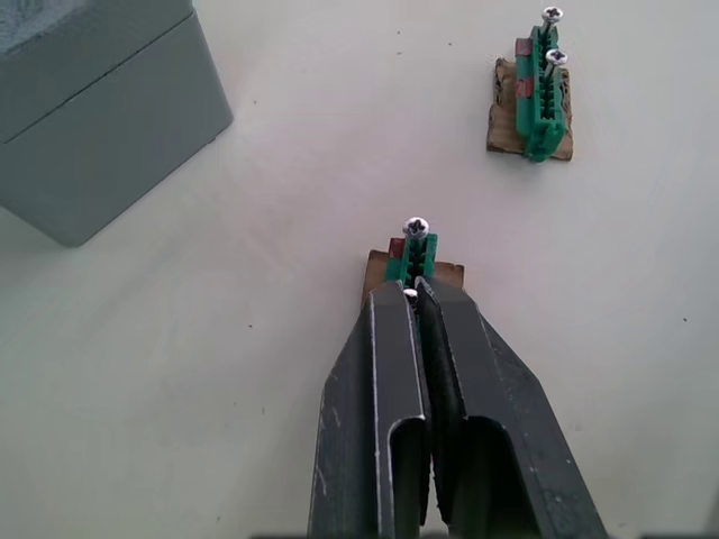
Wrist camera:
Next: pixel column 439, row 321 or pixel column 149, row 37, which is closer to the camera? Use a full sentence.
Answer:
For pixel column 439, row 321 versus pixel column 149, row 37, closer to the camera is pixel column 439, row 321.
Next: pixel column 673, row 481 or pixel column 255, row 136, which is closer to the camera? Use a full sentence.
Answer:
For pixel column 673, row 481 versus pixel column 255, row 136, closer to the camera is pixel column 673, row 481.
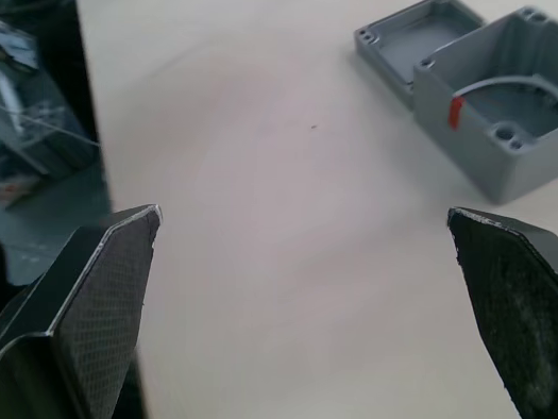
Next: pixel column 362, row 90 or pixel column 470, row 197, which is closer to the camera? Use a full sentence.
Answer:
For pixel column 362, row 90 versus pixel column 470, row 197, closer to the camera is pixel column 470, row 197.
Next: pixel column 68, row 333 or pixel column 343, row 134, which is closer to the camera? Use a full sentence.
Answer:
For pixel column 68, row 333 versus pixel column 343, row 134, closer to the camera is pixel column 68, row 333.
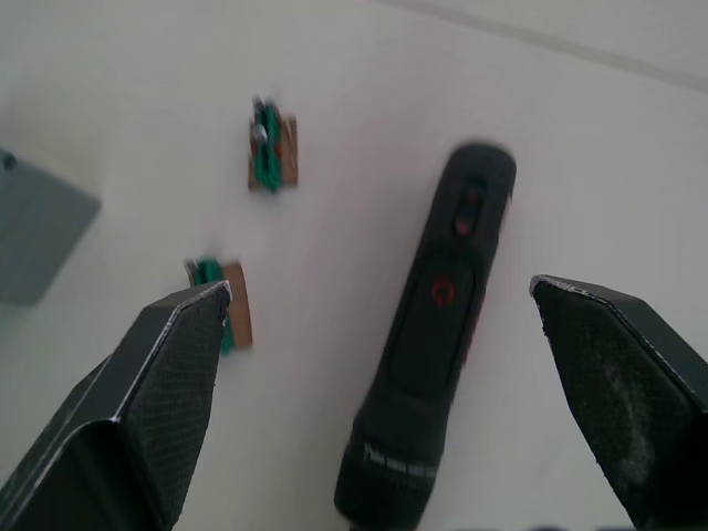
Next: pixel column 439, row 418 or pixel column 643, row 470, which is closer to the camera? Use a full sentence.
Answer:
For pixel column 439, row 418 versus pixel column 643, row 470, closer to the camera is pixel column 643, row 470.
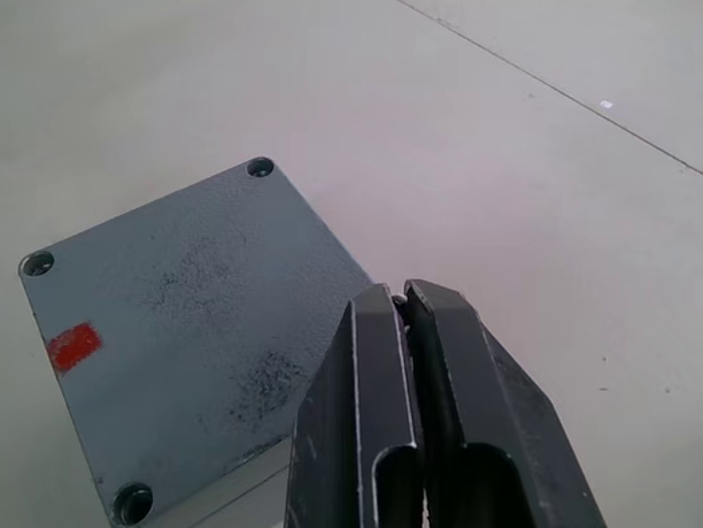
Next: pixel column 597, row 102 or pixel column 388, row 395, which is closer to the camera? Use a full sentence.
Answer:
For pixel column 597, row 102 versus pixel column 388, row 395, closer to the camera is pixel column 388, row 395.
